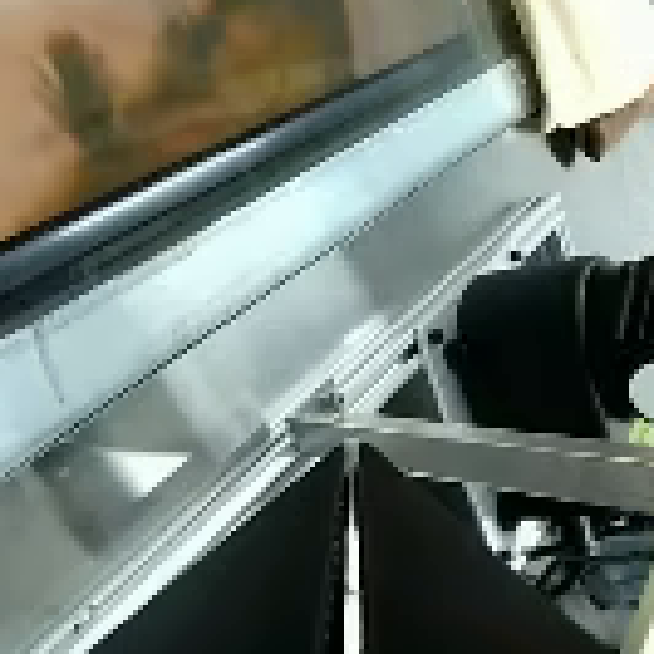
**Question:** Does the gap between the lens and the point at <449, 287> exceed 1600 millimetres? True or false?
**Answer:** false

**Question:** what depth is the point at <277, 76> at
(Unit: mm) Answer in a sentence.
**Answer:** The range from the camera to the point at <277, 76> is 581 millimetres.

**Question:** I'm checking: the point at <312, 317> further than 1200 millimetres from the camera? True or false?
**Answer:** false

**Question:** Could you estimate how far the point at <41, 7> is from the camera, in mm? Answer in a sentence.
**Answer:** The camera is separated from the point at <41, 7> by 452 millimetres.

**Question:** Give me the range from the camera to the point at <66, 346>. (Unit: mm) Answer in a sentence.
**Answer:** The distance from the camera to the point at <66, 346> is 423 millimetres.

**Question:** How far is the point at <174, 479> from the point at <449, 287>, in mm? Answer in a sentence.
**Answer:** The straight-line distance between the point at <174, 479> and the point at <449, 287> is 234 millimetres.

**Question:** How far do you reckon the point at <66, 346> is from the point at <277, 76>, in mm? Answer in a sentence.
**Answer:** The estimated distance from the point at <277, 76> to the point at <66, 346> is 216 millimetres.

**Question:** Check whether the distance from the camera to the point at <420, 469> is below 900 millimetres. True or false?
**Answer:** true

